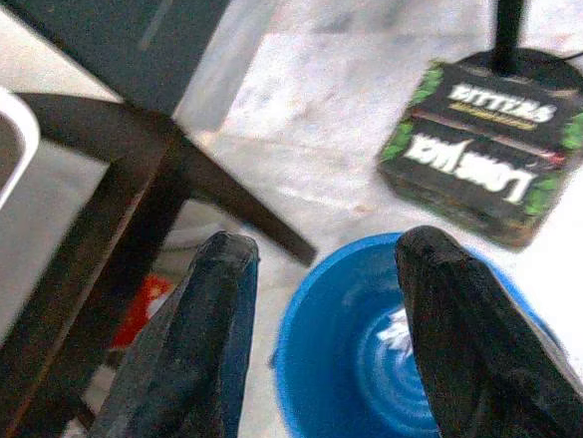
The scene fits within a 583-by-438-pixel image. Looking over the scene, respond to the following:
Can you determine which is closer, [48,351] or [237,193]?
[48,351]

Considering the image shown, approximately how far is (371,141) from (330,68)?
21.4cm

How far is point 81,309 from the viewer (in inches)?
13.75

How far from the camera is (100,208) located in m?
0.363

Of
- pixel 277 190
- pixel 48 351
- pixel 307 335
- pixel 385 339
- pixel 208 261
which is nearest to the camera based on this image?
pixel 208 261

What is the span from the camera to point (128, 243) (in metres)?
0.371

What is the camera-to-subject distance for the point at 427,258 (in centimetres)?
8.2

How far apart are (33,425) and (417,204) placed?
590 mm

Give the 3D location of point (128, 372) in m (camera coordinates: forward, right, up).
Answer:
(0.063, -0.025, -0.024)

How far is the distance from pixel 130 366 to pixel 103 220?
1.079 ft

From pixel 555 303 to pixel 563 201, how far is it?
0.161 m

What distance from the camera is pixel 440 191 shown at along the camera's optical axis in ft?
1.835

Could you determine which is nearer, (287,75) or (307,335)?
(307,335)

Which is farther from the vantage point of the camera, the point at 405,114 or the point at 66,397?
the point at 405,114

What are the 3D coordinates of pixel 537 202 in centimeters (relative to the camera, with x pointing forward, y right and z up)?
(50.1, 31.0, 2.1)

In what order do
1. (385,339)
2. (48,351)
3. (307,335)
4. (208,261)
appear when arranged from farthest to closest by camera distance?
(385,339) → (307,335) → (48,351) → (208,261)

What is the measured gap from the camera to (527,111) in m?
0.531

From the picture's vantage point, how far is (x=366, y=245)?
1.527 feet

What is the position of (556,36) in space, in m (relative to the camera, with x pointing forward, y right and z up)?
(0.705, 0.471, 0.324)

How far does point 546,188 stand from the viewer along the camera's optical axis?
19.71 inches

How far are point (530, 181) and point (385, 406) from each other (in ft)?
1.277

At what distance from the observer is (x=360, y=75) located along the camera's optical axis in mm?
845

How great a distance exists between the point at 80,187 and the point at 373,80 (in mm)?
638
